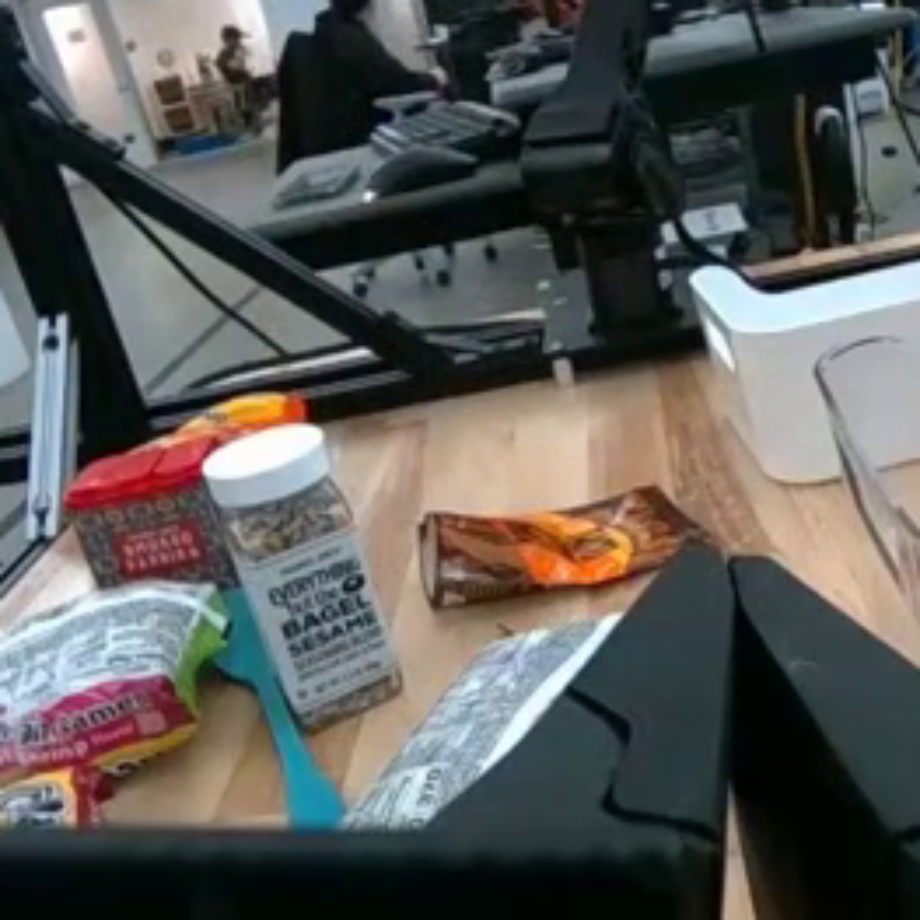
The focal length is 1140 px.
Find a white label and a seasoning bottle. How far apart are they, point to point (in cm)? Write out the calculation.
White label: at (309, 592), depth ≈ 42.3 cm
Seasoning bottle: at (285, 508), depth ≈ 40.6 cm
Gap across the image ≈ 3.3 cm
Depth gap = 42.3 − 40.6 = 1.7 cm
Total distance = √(gap across the image² + depth gap²) = √(3.3² + 1.7²) = 3.7 cm
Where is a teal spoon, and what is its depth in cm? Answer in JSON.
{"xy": [316, 802], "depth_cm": 39.1}
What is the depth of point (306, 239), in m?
1.209
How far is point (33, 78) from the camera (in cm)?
70.6
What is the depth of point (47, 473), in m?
0.697
